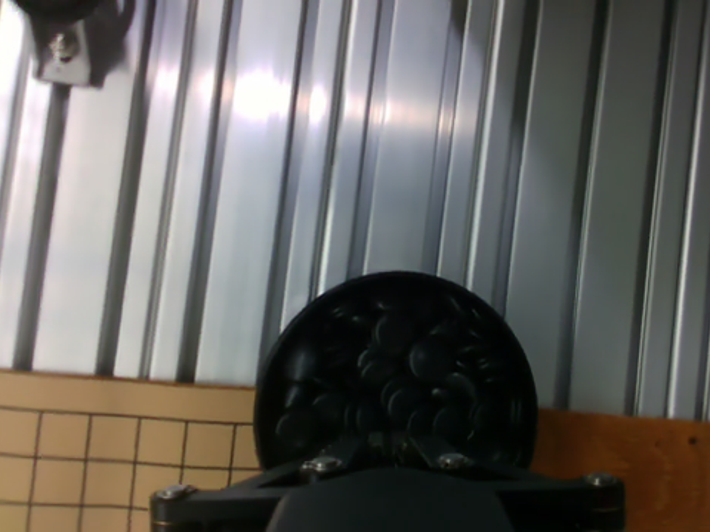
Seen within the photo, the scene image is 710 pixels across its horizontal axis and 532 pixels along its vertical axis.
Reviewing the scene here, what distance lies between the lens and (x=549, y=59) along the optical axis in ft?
1.191

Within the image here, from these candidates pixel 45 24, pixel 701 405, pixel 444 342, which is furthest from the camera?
pixel 701 405

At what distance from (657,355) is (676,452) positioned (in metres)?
0.054

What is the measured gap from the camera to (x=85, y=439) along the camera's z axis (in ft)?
1.129

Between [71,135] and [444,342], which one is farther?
[71,135]

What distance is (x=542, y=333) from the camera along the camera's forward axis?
1.180 ft

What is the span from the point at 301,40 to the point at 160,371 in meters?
0.188

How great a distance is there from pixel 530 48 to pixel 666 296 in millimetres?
157

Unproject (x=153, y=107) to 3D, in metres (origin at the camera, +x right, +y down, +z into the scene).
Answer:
(-0.104, -0.082, 0.354)

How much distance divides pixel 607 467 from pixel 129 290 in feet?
0.886

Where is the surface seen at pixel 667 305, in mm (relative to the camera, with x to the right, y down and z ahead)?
(174, 22, 363)

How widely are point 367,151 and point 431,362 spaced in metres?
0.120

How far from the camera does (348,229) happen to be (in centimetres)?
35.7

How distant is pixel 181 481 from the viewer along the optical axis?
345 mm

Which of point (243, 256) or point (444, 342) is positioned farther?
point (243, 256)

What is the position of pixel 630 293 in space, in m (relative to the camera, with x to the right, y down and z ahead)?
(0.153, 0.015, 0.363)

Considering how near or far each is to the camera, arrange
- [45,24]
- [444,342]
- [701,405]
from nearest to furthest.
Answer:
1. [444,342]
2. [45,24]
3. [701,405]

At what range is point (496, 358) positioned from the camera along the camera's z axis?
1.023 ft

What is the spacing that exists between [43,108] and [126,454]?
180mm

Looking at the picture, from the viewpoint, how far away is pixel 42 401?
34.4 centimetres

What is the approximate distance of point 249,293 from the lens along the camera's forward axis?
0.354 m

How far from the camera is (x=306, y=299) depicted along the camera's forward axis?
0.355m

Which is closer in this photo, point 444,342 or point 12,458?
point 444,342
